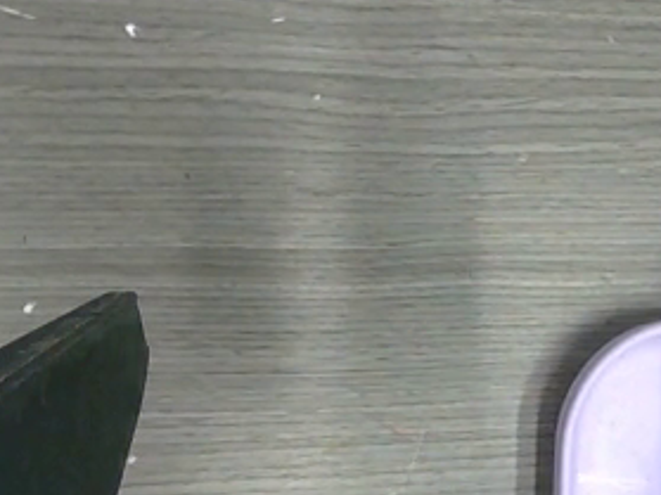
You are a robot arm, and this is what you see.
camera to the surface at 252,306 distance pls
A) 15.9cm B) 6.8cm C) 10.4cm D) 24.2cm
D)

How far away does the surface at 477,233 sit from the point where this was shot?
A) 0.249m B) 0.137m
A)

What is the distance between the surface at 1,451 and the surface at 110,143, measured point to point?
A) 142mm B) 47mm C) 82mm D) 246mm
A)

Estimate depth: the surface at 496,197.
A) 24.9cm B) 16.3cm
A)

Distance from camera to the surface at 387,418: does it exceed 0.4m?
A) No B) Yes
A)

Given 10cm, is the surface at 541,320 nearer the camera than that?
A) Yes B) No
B)

